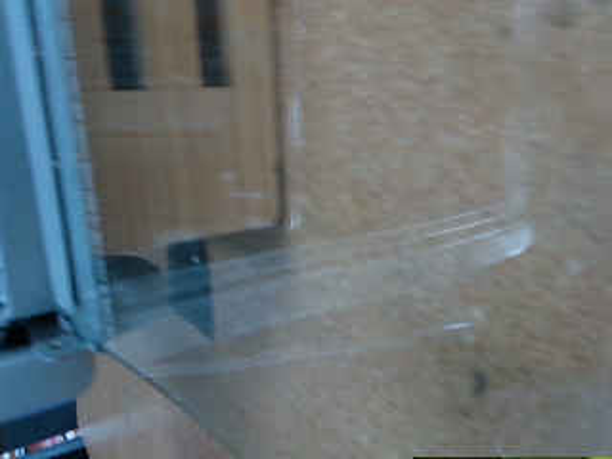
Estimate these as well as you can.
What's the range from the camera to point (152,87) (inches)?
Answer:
6.3 inches
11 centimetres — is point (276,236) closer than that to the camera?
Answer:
nope
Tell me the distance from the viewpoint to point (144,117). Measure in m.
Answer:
0.162 metres
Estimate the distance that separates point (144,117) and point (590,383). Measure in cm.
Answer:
12.6 centimetres
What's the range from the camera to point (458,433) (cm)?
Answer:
14.0 centimetres
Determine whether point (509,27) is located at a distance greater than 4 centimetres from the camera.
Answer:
yep
